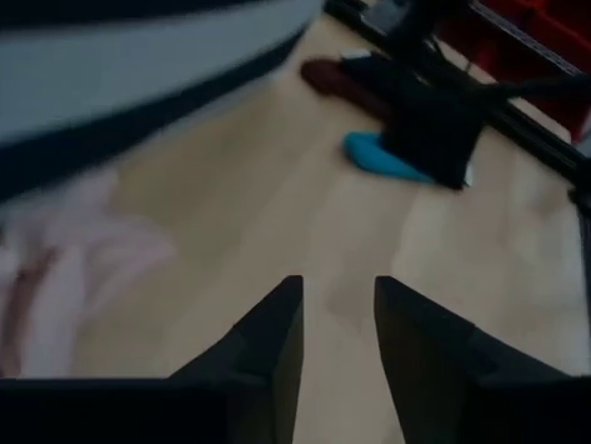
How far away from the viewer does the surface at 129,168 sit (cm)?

The camera is 33.5 cm from the surface at 129,168.

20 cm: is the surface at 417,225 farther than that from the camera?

yes

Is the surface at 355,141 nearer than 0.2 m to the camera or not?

no

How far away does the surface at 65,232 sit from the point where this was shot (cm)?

Somewhere near 26.4 cm.

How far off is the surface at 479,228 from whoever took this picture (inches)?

Somewhere near 18.8 in.

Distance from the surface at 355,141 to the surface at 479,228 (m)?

It comes to 0.183 m.

